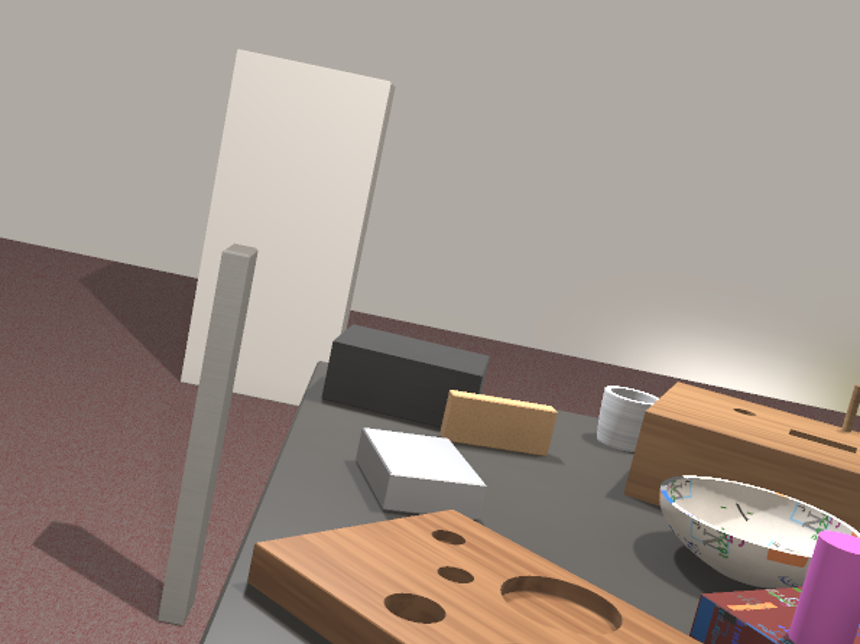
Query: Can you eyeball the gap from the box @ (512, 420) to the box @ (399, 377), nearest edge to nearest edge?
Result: Approx. 0.01 m.
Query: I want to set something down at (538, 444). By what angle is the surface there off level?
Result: Approx. 90 deg.
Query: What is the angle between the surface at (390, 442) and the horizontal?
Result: Approx. 0 deg.
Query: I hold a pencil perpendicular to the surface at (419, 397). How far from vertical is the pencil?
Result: Approx. 90 deg.
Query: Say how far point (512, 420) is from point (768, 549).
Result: Approx. 0.21 m.
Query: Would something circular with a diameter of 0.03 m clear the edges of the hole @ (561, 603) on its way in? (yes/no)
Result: Yes.
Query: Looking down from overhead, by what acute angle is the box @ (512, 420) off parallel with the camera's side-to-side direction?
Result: Approx. 10 deg.
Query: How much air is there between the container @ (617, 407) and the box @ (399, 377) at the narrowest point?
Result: Approx. 0.08 m.
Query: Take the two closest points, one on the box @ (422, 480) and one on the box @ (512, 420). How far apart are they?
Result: Approx. 0.06 m.
